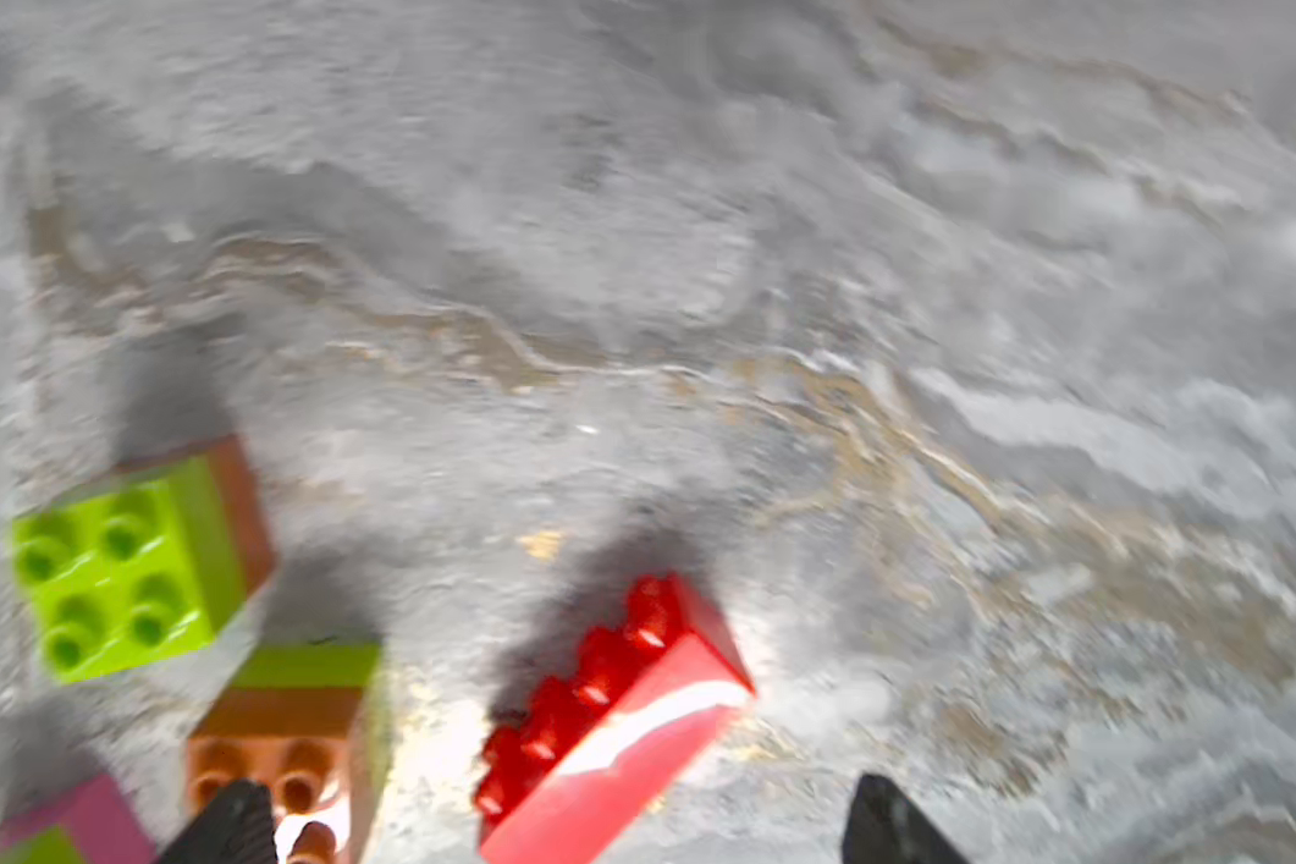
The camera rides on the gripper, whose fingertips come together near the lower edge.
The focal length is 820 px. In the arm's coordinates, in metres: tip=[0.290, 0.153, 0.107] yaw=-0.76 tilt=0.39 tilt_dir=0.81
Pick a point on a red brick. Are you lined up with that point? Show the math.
Red brick: pixel (613, 735)
Going straight down, the gripper lands at: (570, 558)
Offset right in the image ≈ 0.009 m
Offset up in the image ≈ -0.025 m
Image right, in the arm's axes = (cos(yaw), sin(yaw)) = (cos(-0.76), sin(-0.76)) = (0.725, -0.689)
Image up, in the arm's axes = (-sin(yaw), cos(yaw)) = (0.689, 0.725)
Move = offset right × image right + offset up × image up = 0.009 × (0.725, -0.689) + (-0.025) × (0.689, 0.725) = (-0.011, -0.024) m
Goal = tip + move = (0.290, 0.153) + (-0.011, -0.024) = (0.279, 0.129) m
Distance to move = √((-0.011)² + (-0.024)²) = 0.026 m
Lined up (within 0.02 m)? 0.026 ≥ 0.02, so no
